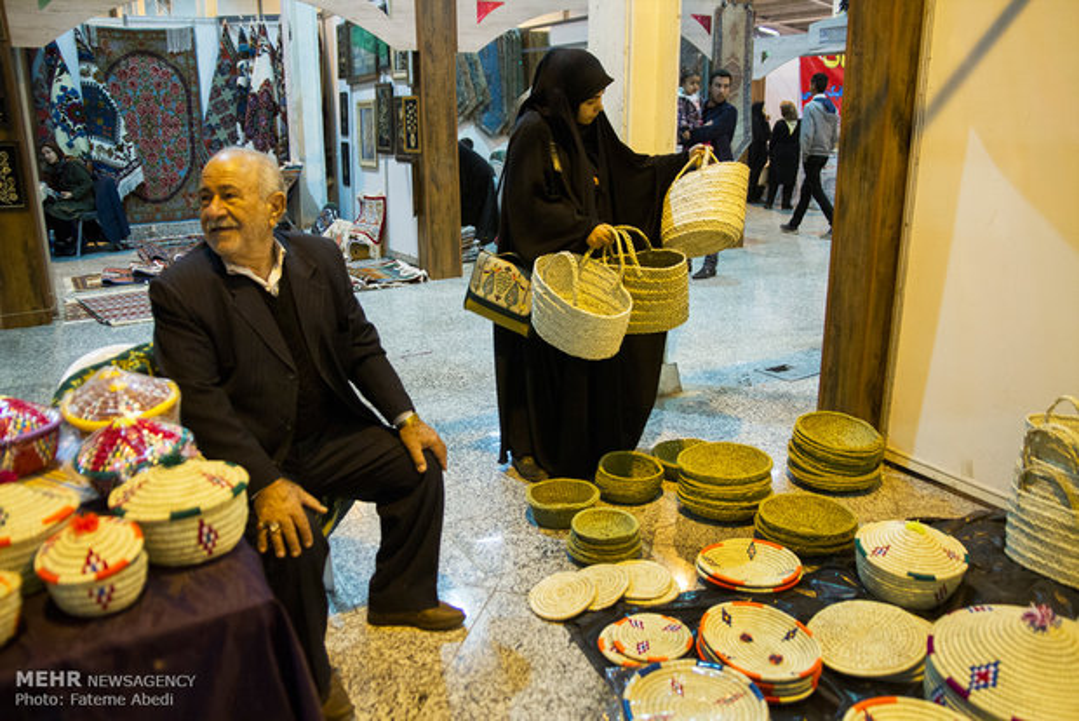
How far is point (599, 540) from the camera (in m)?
2.457
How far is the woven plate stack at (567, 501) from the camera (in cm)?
274.6
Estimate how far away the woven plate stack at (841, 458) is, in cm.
294.7
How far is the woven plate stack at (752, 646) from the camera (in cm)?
196.1
